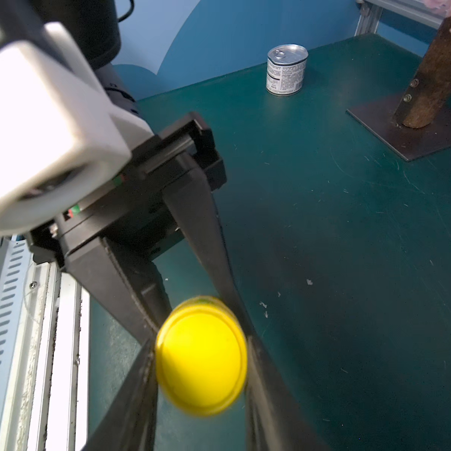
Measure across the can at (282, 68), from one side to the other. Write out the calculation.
Physical size ≈ 7.1 cm
Edge pixels: (267, 68), (304, 70)
Apparent size = √((304 − 267)² + (70 − 68)²) = 37 px
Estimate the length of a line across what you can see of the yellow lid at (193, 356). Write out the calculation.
Physical size ≈ 3.0 cm
Edge pixels: (155, 356), (246, 356)
Apparent size = 246 − 155 = 91 px
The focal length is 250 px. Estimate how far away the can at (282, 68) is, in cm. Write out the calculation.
Depth = focal length × physical size ÷ apparent size = 250 × 7.1 ÷ 37 = 48.0 cm
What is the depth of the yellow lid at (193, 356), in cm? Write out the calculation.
Depth = focal length × physical size ÷ apparent size = 250 × 3.0 ÷ 91 = 8.2 cm
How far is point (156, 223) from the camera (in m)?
0.134
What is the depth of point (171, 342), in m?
0.083
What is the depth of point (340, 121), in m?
0.456
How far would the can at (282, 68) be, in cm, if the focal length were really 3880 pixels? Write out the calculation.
Depth = focal length × physical size ÷ apparent size = 3880 × 7.1 ÷ 37 = 744.5 cm
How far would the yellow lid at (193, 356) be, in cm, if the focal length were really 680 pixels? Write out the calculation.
Depth = focal length × physical size ÷ apparent size = 680 × 3.0 ÷ 91 = 22.4 cm
